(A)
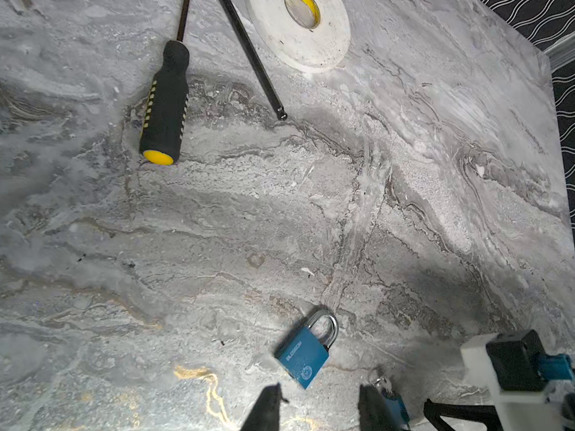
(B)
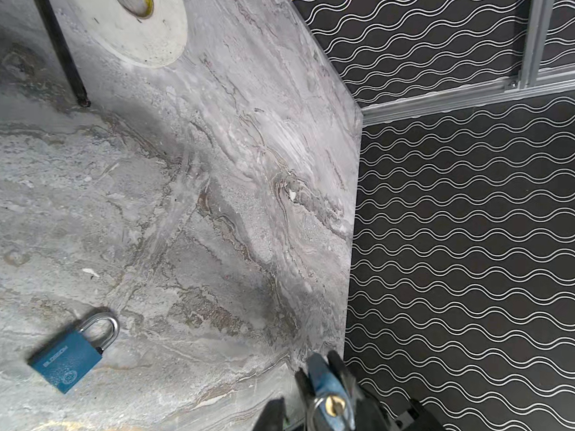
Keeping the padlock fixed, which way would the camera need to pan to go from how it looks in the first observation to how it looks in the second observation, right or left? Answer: Right
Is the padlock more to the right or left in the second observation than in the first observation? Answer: Left
